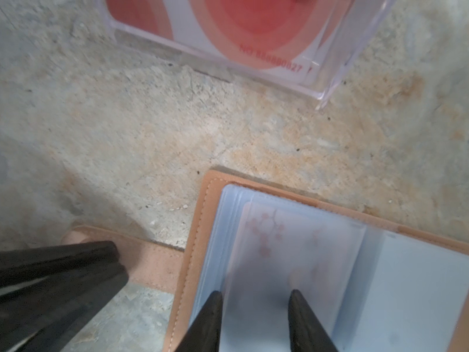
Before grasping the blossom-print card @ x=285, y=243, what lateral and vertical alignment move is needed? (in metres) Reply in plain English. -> That's 0.014 m right and 0.024 m up.
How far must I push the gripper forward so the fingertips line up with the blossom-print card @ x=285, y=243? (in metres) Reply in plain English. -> That'd be 0.009 m.
